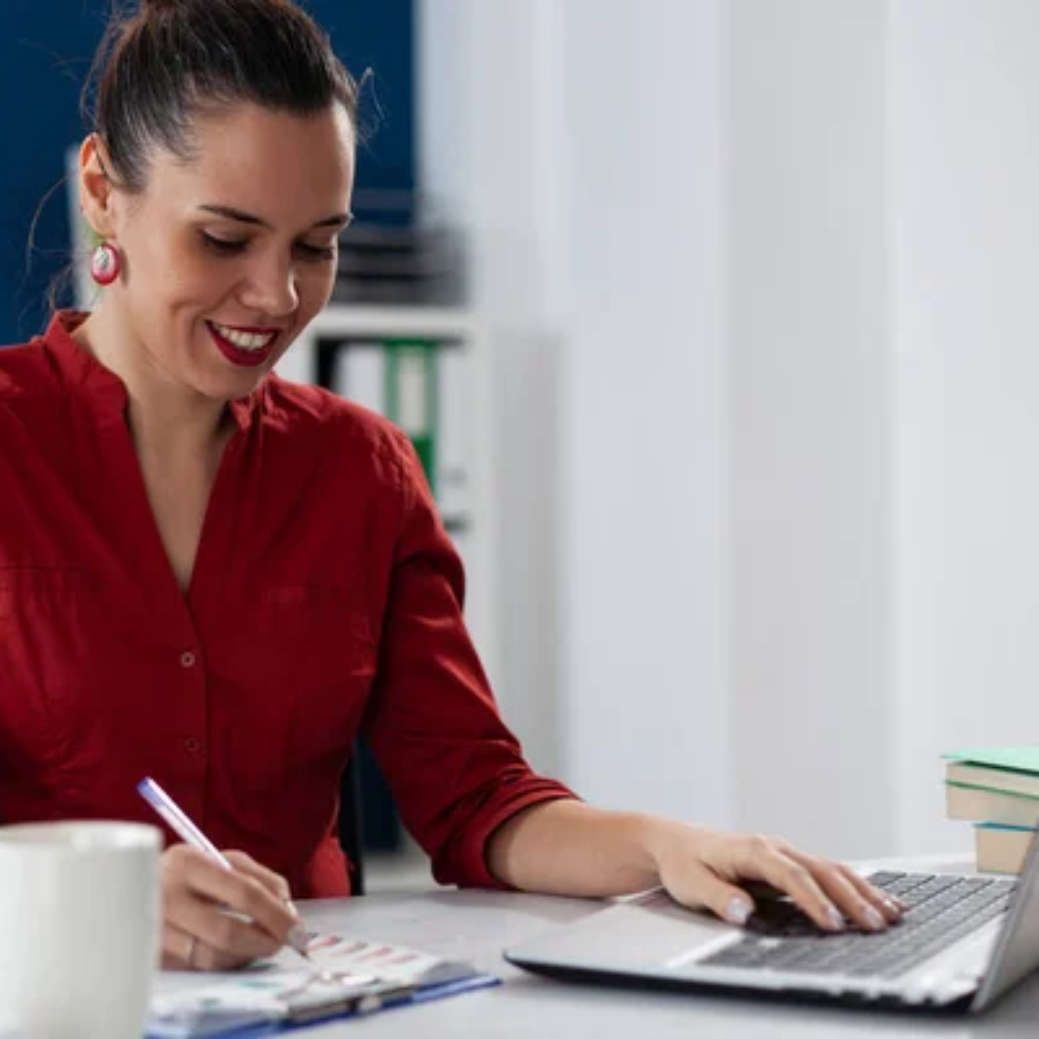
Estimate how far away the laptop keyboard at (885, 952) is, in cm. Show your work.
Opposite edges: (695, 964), (1014, 883)
True size ~ 17.8 cm
Size in the image = sqrt((1014 - 695)**2 + (964 - 883)**2) = 329 px
Focal length ~ 2000 px
Distance from the camera = focal length * true size / size in the image = 2000 * 17.8 / 329 = 108.2 cm
